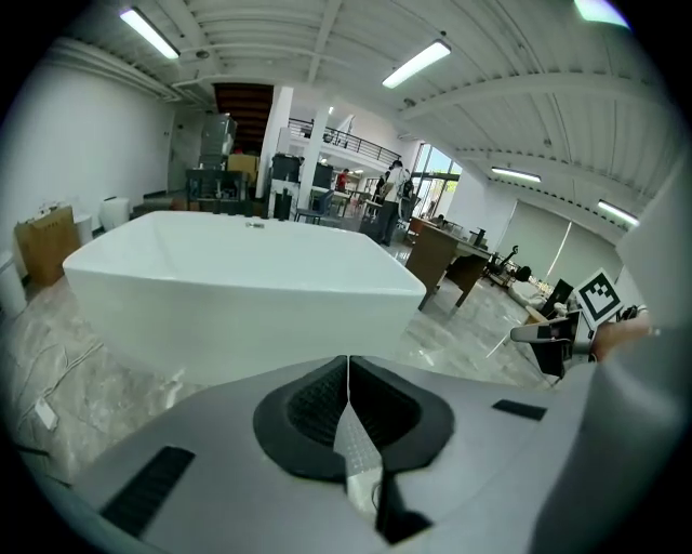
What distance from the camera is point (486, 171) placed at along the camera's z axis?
10.829ft

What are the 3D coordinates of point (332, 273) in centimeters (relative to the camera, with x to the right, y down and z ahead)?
(-4.7, -0.6, 51.0)

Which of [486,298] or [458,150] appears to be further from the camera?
[458,150]

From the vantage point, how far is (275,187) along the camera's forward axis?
88.46 inches

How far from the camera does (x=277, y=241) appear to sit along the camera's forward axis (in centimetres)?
65.3

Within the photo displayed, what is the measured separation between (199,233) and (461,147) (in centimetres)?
502.8

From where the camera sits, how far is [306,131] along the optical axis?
5723 millimetres

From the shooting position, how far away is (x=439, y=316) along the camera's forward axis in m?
1.485

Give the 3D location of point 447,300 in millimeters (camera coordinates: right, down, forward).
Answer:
(1267, 322, 1872)

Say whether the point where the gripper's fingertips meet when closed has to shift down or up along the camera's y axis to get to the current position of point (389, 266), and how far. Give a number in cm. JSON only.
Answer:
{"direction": "up", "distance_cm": 9.0}

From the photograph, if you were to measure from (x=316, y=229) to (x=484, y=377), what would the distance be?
1.603 meters

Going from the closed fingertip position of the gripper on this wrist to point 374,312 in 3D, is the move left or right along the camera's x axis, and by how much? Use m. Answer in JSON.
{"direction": "right", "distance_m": 0.080}

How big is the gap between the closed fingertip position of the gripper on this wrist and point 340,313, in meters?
0.363

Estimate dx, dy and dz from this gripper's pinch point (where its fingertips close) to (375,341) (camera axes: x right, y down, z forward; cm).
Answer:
(10.6, 21.5, 51.5)

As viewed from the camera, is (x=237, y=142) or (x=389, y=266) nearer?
(x=389, y=266)

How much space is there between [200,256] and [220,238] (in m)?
0.182

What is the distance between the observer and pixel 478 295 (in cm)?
236.9

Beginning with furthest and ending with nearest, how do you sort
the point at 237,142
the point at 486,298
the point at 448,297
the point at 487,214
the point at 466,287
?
the point at 487,214
the point at 237,142
the point at 486,298
the point at 448,297
the point at 466,287

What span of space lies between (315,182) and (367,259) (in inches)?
112.46

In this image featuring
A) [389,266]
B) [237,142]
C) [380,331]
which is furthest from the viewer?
[237,142]

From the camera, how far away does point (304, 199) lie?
9.249ft

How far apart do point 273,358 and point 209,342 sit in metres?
0.218

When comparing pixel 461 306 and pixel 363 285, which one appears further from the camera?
pixel 461 306

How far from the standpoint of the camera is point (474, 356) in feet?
3.491

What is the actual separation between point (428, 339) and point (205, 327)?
1350 mm

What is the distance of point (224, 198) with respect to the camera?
236.5cm

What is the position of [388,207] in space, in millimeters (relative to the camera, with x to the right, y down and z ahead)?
(875, -1437, 3250)
